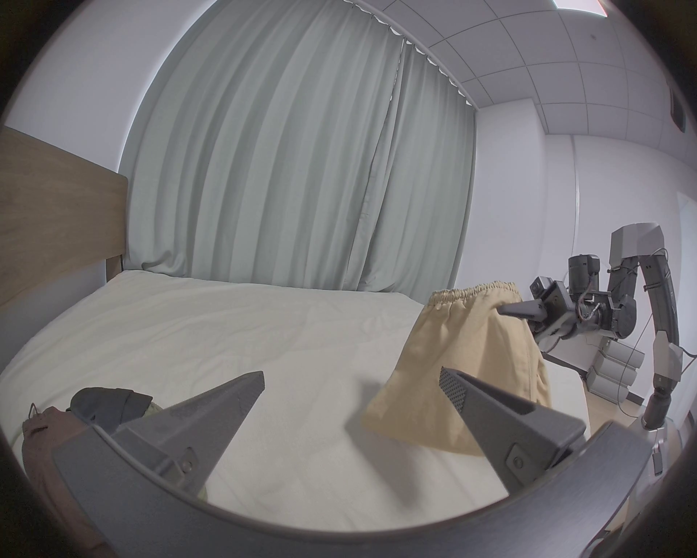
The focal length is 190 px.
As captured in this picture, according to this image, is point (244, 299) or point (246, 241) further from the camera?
point (246, 241)

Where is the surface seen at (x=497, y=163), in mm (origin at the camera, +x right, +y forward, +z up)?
(1691, 1566, 1313)

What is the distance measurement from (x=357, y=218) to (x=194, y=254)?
3.398 feet

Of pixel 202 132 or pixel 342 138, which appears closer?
pixel 202 132

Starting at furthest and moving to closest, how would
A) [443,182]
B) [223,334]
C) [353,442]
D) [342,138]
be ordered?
1. [443,182]
2. [342,138]
3. [223,334]
4. [353,442]

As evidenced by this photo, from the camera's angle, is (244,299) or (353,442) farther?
(244,299)

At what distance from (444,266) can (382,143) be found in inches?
52.26

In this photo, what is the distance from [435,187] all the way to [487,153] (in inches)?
42.07

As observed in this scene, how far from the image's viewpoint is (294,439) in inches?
9.52

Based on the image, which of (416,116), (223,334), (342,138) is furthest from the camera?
(416,116)

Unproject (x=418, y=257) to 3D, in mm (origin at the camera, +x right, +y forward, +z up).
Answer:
(631, 1623, 203)

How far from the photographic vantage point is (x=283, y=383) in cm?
36.2

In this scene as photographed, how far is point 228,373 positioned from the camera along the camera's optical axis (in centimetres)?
33.6

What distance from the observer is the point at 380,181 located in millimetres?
1223

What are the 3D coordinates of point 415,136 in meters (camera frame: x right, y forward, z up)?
(0.550, 1.270, 1.173)

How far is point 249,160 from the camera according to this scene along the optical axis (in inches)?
32.42

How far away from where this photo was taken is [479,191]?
69.47 inches

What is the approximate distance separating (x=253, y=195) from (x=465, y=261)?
2.097 meters

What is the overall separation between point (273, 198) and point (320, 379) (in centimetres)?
96.6

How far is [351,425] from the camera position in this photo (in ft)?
0.963

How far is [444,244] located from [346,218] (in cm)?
110.9

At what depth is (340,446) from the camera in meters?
0.244

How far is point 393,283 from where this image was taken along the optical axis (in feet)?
5.244
